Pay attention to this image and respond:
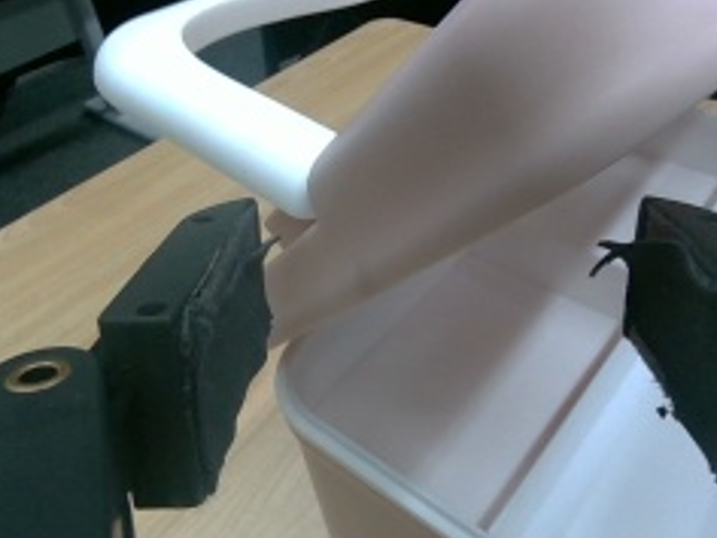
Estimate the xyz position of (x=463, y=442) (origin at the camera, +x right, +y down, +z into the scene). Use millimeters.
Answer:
(31, 51, 194)

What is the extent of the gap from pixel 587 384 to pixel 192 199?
346mm

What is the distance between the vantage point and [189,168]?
20.09 inches

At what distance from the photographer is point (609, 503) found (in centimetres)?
17.6

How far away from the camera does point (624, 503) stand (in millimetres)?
175

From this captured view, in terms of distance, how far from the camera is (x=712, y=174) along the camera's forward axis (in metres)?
0.270

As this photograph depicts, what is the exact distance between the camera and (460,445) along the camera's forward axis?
0.194m

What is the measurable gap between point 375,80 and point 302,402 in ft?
1.511

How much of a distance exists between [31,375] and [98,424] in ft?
0.048

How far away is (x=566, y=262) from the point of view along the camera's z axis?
24.3 centimetres

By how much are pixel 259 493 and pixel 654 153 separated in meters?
0.235

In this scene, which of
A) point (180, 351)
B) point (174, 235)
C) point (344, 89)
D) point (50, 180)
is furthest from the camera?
point (50, 180)

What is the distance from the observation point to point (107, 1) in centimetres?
222.2

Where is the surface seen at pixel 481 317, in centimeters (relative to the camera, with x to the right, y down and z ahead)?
(4.4, 1.7, 23.0)

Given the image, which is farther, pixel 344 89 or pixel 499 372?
pixel 344 89

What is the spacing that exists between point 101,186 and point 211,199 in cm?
9.1

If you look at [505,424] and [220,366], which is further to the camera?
[505,424]

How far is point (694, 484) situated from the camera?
0.581ft

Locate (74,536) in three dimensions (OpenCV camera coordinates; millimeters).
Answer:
(-22, 21, 54)

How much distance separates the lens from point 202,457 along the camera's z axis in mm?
82

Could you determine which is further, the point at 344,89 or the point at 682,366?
the point at 344,89

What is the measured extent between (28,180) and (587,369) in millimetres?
1760

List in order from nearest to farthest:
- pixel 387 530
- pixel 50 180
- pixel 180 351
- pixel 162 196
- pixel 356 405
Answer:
pixel 180 351
pixel 387 530
pixel 356 405
pixel 162 196
pixel 50 180
